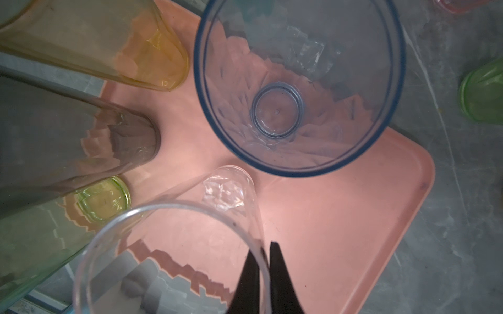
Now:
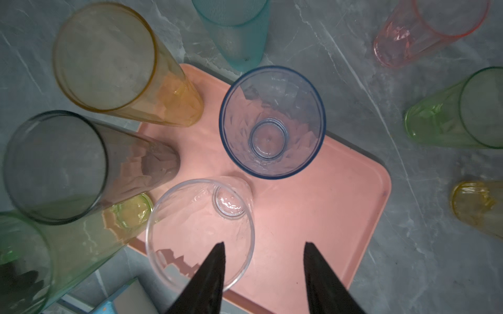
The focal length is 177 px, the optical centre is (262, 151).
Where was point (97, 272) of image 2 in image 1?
[68, 267]
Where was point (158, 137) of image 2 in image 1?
[130, 104]
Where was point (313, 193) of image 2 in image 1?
[331, 182]
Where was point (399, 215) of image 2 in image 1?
[436, 212]
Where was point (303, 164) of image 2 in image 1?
[353, 152]
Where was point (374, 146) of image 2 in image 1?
[415, 124]
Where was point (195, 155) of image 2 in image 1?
[180, 130]
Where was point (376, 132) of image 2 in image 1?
[420, 105]
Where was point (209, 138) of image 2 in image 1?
[197, 107]
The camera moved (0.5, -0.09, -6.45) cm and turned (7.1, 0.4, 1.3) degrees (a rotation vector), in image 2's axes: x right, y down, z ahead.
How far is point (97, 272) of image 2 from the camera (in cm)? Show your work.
Same point in image 1: (68, 267)
Lens distortion: small, but non-square pixels can throw off triangulation
Estimated depth ≈ 27.4 cm
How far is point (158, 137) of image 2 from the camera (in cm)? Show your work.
Same point in image 1: (130, 104)
Lens distortion: small
Without the rotation = (130, 104) rotated by (-7.1, -0.4, -1.3) degrees = (130, 130)
Disparity in x = 130 − 158 = -28 px
Pixels from centre = 130 − 262 = -132 px
Depth = (focal length × move right − pixels from centre × move ahead) / disparity = (177 × 0.5 − (-132) × (-6.45)) / (-28) = (88.5 − 851.4) / (-28) = -762.9 / (-28) = 27.2 cm
